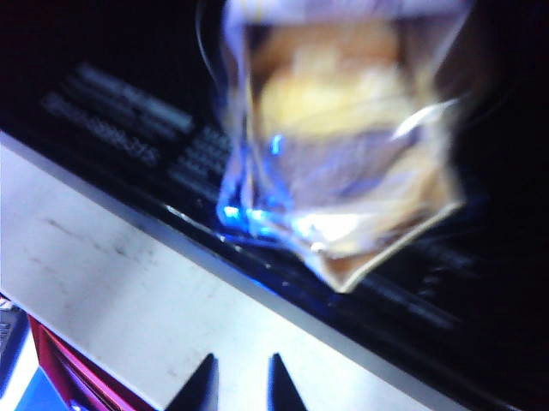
If you stretched a string from the surface at (9, 285) straight to the surface at (9, 278), how long would it be, in millimetres? Write numbers in words.
=> three millimetres
How far does the surface at (117, 367) lie from the point of view of this shot, in millimetres? Write numbers in words.
=> one hundred sixty-five millimetres
How far are the surface at (99, 317) and the surface at (141, 282) from each other, in millimetres? Write numbers in words.
=> twenty-three millimetres
How far is the surface at (117, 367) from the surface at (135, 328), in millimetres? Write numbers in words.
=> seventeen millimetres
What's the camera's distance to the surface at (9, 285), in millimetres? Write numbers in words.
=> one hundred eighty-two millimetres
Give me the range from the camera to the surface at (141, 282). (in millimetres) Write numbers in words.
=> one hundred seventy-nine millimetres
I'd like the distance from the camera to the surface at (99, 317). (in millimetres) Write numbers in words.
=> one hundred seventy-four millimetres
How far is the surface at (135, 328) from where the picture was taken, in millimetres? Write numbers in words.
=> one hundred seventy-two millimetres
